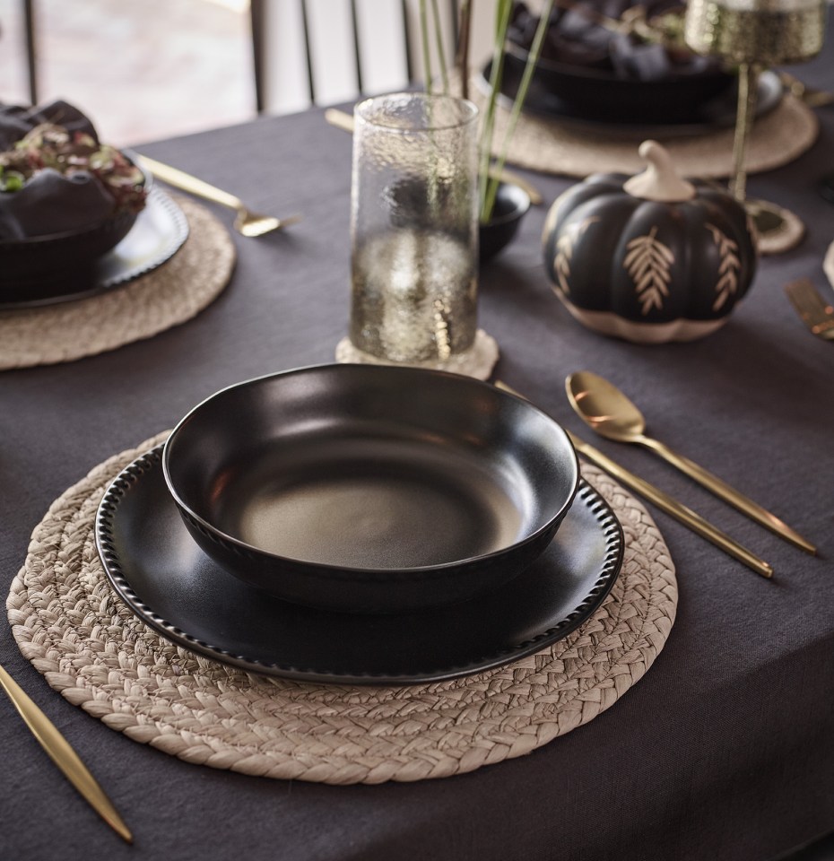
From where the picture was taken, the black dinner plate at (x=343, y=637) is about 86 cm away.
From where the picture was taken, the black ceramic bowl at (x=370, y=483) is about 98 cm away.
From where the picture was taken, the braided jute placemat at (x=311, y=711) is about 85 cm away.
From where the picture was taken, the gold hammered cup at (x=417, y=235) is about 111 cm away.
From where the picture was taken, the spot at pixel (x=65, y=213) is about 117 cm away.
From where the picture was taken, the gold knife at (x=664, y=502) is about 102 cm away.
